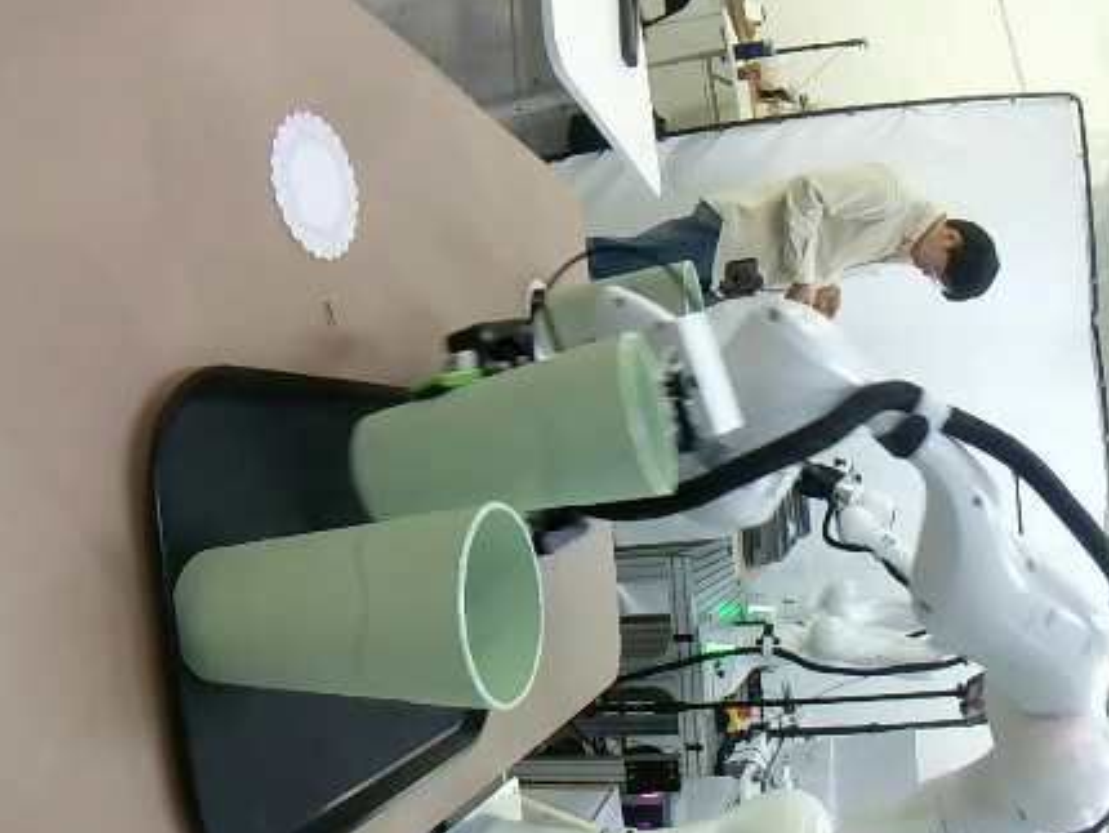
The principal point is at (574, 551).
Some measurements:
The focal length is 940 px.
Hey, could you tell me where the cup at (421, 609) sits relative to the gripper camera? Give me x, y, z in metres, with the axes defined as x right, y down, z forward. Answer: (-0.061, 0.022, 0.353)
